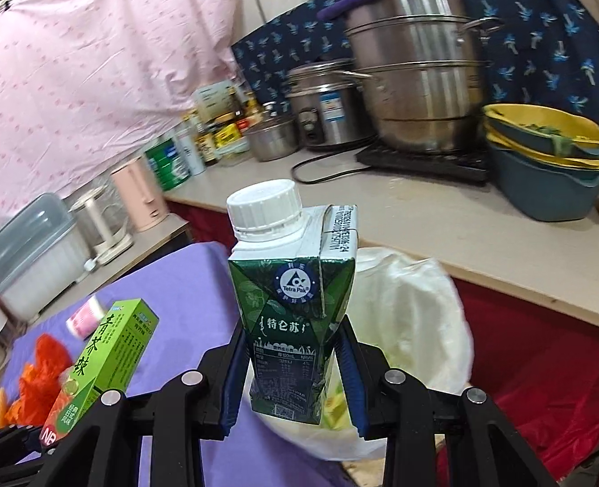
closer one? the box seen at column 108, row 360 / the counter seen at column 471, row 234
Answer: box
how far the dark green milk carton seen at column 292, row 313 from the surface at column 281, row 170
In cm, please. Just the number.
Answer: 68.2
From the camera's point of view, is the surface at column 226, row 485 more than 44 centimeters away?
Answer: no
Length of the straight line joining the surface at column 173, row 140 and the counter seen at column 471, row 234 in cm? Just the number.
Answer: 103.2
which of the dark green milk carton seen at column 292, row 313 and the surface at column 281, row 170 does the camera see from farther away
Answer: surface at column 281, row 170
